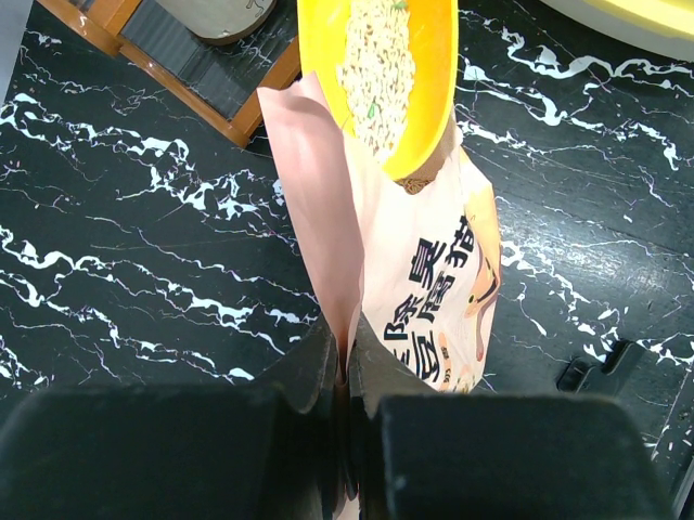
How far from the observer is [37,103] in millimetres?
433

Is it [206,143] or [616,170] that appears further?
[206,143]

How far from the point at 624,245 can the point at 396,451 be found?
15.70 inches

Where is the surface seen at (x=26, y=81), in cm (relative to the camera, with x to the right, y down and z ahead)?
(-33.4, -18.9, 43.4)

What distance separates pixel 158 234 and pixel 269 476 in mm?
427

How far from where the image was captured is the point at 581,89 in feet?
1.174

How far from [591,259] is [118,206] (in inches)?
17.63

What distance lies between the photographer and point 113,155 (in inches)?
16.62

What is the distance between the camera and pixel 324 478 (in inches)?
2.39

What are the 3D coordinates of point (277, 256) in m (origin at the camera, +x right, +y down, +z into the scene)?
(-0.067, -0.007, 0.400)

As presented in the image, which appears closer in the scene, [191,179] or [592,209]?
[592,209]

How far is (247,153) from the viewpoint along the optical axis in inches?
15.83

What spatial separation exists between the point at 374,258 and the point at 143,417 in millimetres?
122

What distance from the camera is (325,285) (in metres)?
0.114

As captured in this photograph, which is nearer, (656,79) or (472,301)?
(472,301)

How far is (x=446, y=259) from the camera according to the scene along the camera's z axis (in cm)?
19.7

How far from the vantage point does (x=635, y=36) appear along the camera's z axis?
32.1cm

